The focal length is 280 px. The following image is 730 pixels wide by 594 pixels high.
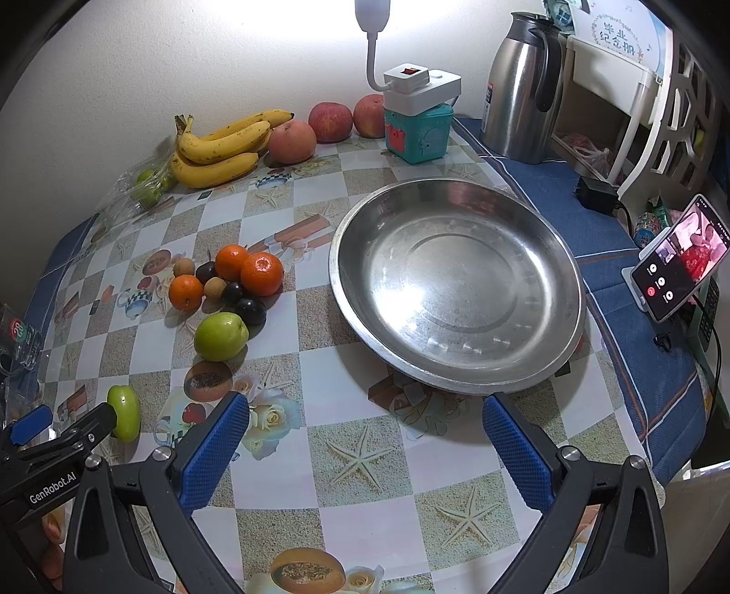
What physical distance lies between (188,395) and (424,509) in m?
0.214

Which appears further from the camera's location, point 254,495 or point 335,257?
point 335,257

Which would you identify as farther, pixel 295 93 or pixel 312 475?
pixel 295 93

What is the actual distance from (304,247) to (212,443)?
0.763 feet

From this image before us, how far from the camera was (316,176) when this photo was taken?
343 millimetres

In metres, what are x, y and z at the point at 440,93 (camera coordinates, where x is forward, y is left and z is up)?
(0.265, -0.099, 0.280)

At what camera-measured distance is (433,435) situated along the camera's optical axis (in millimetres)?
184

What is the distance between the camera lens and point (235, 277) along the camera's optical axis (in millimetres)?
248

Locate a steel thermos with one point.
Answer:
(520, 87)

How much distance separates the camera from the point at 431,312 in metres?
0.234

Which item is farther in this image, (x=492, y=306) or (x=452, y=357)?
(x=492, y=306)

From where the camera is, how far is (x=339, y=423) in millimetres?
193

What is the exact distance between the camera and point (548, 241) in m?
0.238

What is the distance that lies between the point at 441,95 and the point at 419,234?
20.2 cm

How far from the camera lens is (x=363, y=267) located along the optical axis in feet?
0.830

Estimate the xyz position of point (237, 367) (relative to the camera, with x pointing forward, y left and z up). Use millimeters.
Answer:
(219, 107, -45)

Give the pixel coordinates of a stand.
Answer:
[637, 291]

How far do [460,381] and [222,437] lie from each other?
149 millimetres

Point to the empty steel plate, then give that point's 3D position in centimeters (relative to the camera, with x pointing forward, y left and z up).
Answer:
(456,283), at (24.8, -8.6, 2.9)

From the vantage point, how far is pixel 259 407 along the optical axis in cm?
20.0
